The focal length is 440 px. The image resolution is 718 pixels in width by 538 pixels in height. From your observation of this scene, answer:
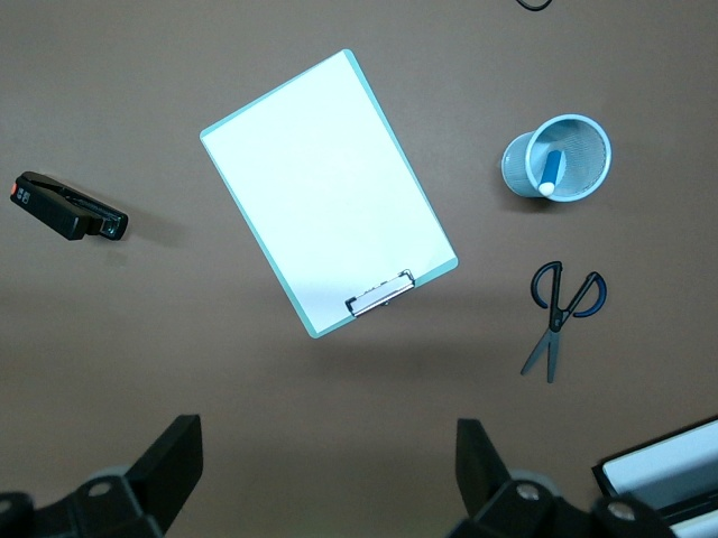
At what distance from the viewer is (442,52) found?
535 mm

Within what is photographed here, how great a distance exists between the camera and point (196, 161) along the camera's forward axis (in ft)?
1.853

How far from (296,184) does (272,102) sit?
107mm

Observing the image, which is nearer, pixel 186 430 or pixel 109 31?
pixel 186 430

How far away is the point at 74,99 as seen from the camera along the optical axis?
0.560 m

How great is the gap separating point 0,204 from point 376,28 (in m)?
0.551

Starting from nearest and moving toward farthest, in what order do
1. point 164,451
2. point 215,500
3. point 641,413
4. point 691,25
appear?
point 164,451 < point 691,25 < point 641,413 < point 215,500

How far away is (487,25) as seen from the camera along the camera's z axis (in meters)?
0.529

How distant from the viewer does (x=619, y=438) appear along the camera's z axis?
592mm

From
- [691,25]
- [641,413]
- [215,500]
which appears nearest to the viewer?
[691,25]

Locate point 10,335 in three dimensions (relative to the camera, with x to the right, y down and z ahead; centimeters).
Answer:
(-49.6, 9.2, 60.8)

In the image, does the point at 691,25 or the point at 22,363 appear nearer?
the point at 691,25

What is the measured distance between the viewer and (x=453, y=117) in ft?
1.787

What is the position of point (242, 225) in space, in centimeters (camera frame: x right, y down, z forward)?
(-15.7, -6.0, 57.4)

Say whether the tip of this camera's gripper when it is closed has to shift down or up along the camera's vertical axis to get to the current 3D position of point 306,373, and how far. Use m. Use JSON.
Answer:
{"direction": "down", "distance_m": 0.082}

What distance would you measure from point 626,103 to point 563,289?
244mm

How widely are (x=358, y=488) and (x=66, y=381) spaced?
17.46 inches

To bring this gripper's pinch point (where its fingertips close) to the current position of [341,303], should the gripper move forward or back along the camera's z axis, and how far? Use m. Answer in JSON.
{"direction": "forward", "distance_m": 0.417}

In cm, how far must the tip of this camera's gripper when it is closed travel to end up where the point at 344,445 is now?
48.4

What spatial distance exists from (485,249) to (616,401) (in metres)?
0.278

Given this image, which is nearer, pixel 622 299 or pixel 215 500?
pixel 622 299

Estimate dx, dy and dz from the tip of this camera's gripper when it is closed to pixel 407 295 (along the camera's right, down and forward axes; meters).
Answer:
(0.072, -0.027, 0.414)

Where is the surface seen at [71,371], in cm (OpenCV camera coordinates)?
(-41.3, 14.3, 61.1)

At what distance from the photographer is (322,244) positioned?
571mm

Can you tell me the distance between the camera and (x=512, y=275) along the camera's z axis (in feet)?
1.864

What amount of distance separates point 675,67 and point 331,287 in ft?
1.660

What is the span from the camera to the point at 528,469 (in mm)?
603
